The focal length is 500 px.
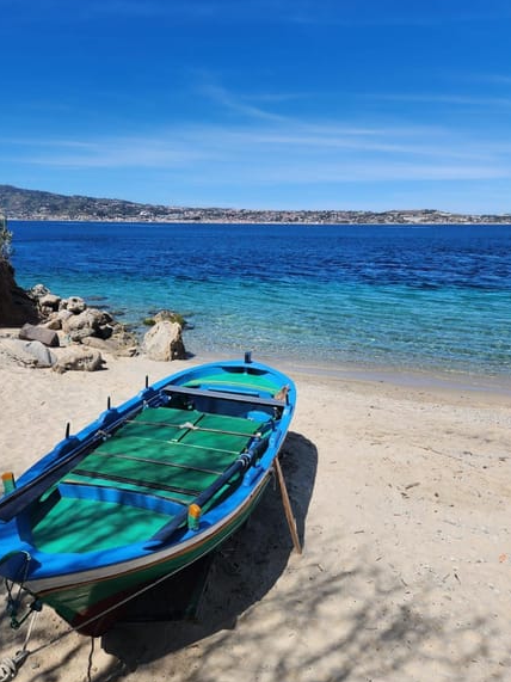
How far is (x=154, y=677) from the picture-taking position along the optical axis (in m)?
4.34

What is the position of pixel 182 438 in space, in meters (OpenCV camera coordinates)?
(-0.94, 1.26, 6.38)

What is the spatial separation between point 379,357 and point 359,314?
6962mm

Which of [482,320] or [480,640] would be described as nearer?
[480,640]

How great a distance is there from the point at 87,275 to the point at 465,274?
2957cm

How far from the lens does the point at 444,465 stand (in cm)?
852

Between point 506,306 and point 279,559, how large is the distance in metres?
23.3

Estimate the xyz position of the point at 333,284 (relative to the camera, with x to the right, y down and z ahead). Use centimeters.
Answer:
(524, -375, 3345)

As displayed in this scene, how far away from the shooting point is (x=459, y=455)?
891cm

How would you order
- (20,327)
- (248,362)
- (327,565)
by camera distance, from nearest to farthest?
1. (327,565)
2. (248,362)
3. (20,327)

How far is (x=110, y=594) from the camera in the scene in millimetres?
3945

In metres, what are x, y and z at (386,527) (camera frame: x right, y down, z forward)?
(1.77, 2.53, 6.70)

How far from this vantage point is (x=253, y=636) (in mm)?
4799

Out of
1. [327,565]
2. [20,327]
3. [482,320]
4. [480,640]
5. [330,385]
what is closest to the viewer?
[480,640]

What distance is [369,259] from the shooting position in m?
54.8

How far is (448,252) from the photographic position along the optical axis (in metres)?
66.1

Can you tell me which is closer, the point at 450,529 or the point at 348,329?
the point at 450,529

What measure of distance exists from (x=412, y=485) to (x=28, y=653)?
231 inches

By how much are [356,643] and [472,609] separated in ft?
4.68

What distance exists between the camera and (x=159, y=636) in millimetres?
4777

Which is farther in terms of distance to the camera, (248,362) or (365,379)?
(365,379)

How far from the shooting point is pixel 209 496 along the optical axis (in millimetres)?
4815

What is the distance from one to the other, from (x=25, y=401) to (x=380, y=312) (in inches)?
670
